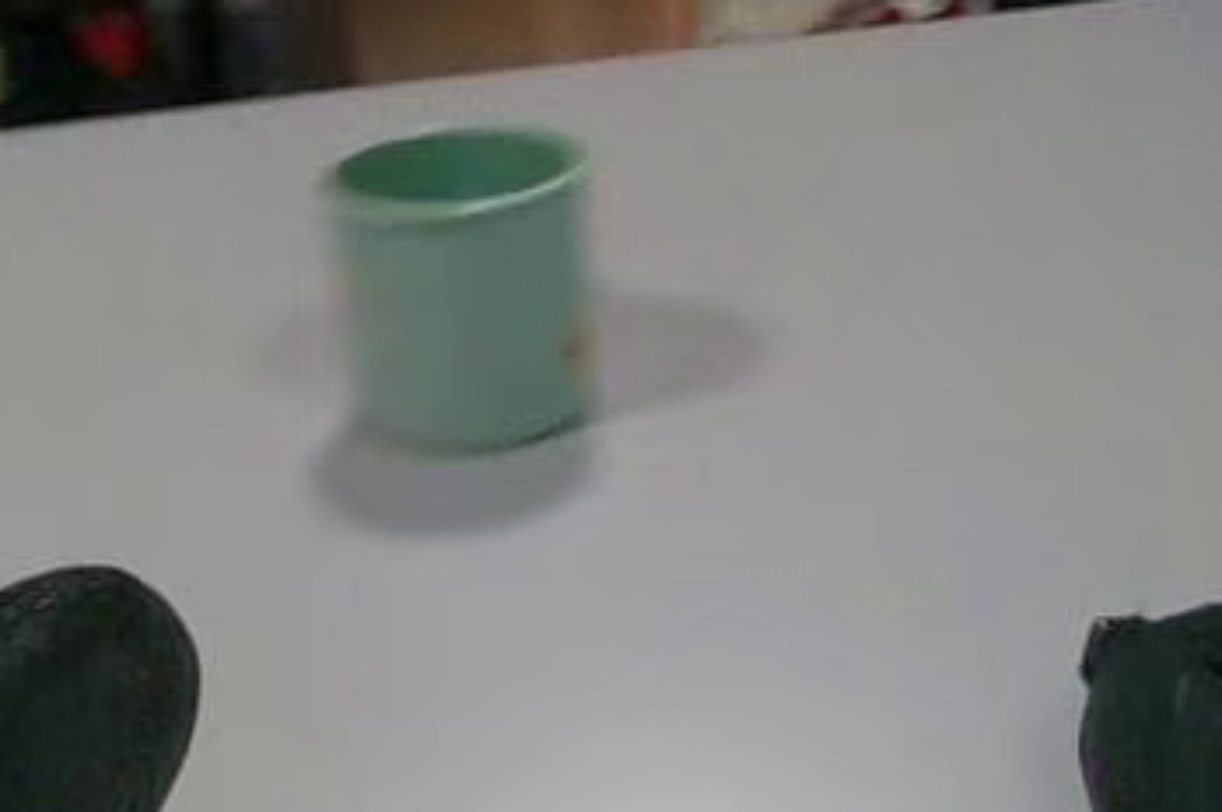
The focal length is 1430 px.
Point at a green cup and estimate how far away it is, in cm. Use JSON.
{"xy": [467, 281], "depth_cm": 36.4}
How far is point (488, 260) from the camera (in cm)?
36.3
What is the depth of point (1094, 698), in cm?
10.4
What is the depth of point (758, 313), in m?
0.458
